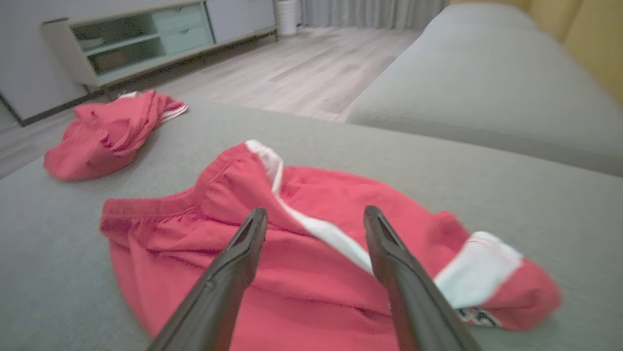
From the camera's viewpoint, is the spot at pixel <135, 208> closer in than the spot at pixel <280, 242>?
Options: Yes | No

No

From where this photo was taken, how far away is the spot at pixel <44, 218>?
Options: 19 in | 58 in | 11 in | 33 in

11 in

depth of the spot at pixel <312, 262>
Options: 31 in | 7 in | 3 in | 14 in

7 in

